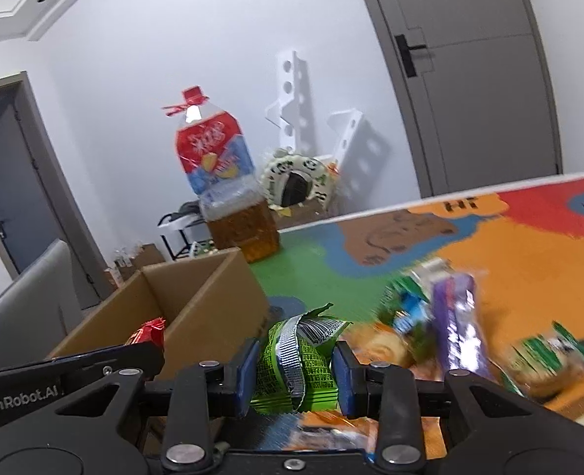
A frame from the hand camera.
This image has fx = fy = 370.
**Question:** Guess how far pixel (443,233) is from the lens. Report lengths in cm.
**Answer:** Around 46.5 centimetres.

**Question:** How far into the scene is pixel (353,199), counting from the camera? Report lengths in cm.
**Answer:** Around 205.8 centimetres.

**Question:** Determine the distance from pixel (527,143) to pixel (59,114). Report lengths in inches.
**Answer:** Around 124.7 inches.

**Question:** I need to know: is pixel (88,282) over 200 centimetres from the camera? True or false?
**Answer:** True.

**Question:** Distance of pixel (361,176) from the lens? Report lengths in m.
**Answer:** Around 1.988 metres.

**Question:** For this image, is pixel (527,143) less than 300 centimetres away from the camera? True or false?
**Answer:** True.

